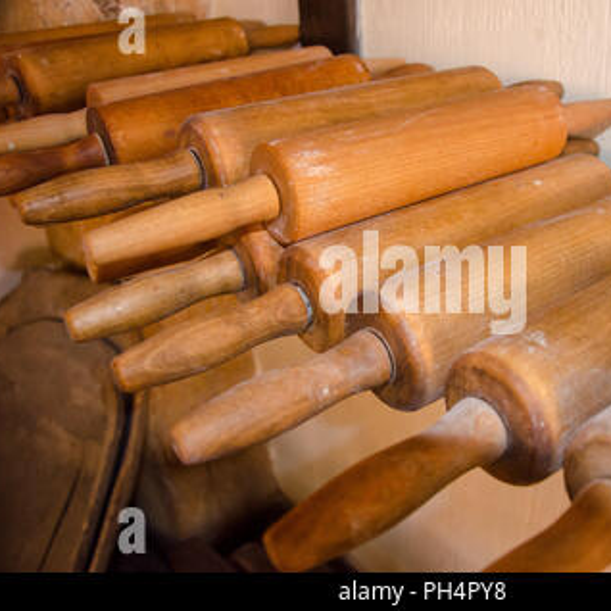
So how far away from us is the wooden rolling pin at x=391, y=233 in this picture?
About 51.2 cm
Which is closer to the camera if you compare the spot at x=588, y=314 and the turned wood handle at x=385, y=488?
The turned wood handle at x=385, y=488
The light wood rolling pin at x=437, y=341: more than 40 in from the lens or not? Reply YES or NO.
NO
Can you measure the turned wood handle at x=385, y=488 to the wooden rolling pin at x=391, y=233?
About 18.2 cm
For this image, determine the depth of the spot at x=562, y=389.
About 41.2 cm
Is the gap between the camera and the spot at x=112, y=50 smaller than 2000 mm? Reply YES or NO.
YES
